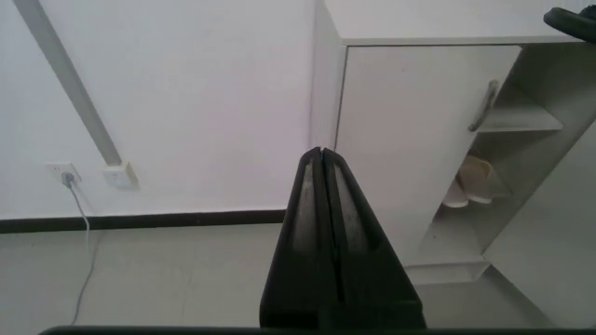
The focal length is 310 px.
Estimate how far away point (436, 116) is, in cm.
55.5
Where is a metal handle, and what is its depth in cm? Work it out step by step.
Position in the image: (494, 85)
Opposite edges: (473, 131), (497, 81)
Size in pixels = sqrt((497 - 473)^2 + (131 - 81)^2) = 55 px
Real size ≈ 9.9 cm
Depth = focal length * real size / size in pixels = 310 * 9.9 / 55 = 55.8 cm
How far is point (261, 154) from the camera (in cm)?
99.9
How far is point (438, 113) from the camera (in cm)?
54.8
